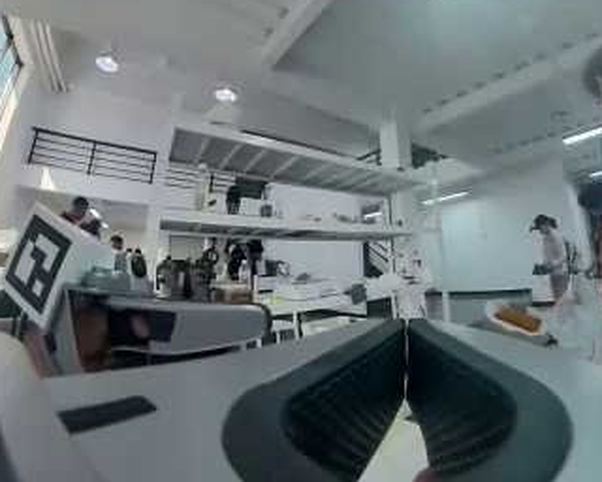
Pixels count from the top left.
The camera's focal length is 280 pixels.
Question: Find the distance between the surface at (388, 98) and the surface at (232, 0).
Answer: It comes to 1.83 metres.

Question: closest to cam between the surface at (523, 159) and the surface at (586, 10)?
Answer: It's the surface at (586, 10).

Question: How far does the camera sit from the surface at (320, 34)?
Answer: Maybe 1.95 metres.

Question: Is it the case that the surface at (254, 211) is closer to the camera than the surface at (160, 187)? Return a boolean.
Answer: False

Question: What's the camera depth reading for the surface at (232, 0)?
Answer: I'd estimate 1.70 metres.

